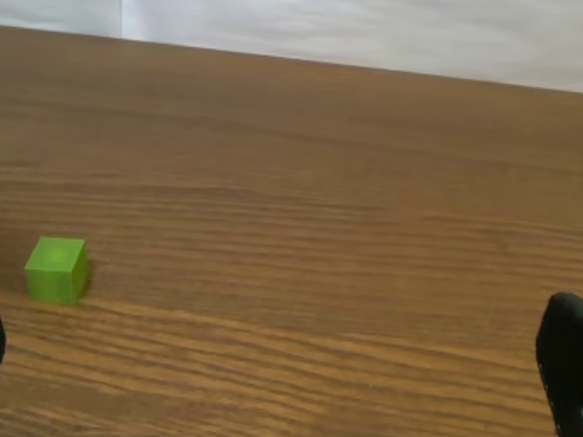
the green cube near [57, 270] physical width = 0.033m.
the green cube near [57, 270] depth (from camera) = 0.305m.
